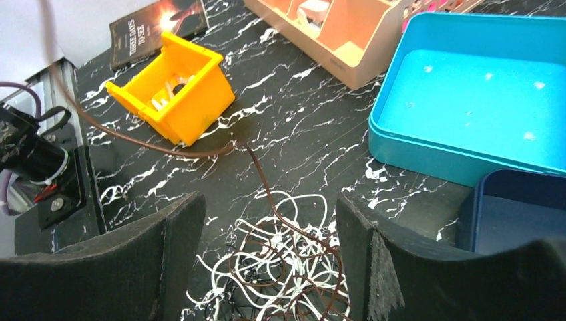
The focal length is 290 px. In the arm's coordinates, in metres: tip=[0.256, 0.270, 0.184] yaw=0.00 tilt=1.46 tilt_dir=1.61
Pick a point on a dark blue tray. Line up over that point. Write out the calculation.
Dark blue tray: at (513, 206)
Where the gripper would land: (318, 271)
Offset right in the image: about 0.188 m
Offset up in the image: about 0.043 m
Image right, in the arm's axes = (cos(yaw), sin(yaw)) = (cos(0.00), sin(0.00)) = (1.000, 0.000)
Image up, in the arm's axes = (-sin(yaw), cos(yaw)) = (0.000, 1.000)
Move = offset right * image right + offset up * image up = 0.188 * (1.000, 0.000) + 0.043 * (0.000, 1.000) = (0.188, 0.043) m
New position = tip + move = (0.256, 0.270) + (0.188, 0.043) = (0.444, 0.313) m
Length of the move = sqrt(0.188^2 + 0.043^2) = 0.193 m
Lined up before the move (within 0.02 m)? 0.193 >= 0.02, so no
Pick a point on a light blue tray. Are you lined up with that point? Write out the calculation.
Light blue tray: at (468, 115)
Where the gripper would land: (318, 271)
Offset right in the image: about 0.185 m
Offset up in the image: about 0.155 m
Image right, in the arm's axes = (cos(yaw), sin(yaw)) = (cos(0.00), sin(0.00)) = (1.000, 0.000)
Image up, in the arm's axes = (-sin(yaw), cos(yaw)) = (0.000, 1.000)
Move = offset right * image right + offset up * image up = 0.185 * (1.000, 0.000) + 0.155 * (0.000, 1.000) = (0.185, 0.155) m
New position = tip + move = (0.256, 0.270) + (0.185, 0.155) = (0.441, 0.425) m
Length of the move = sqrt(0.185^2 + 0.155^2) = 0.241 m
Lined up (within 0.02 m)? 0.241 >= 0.02, so no
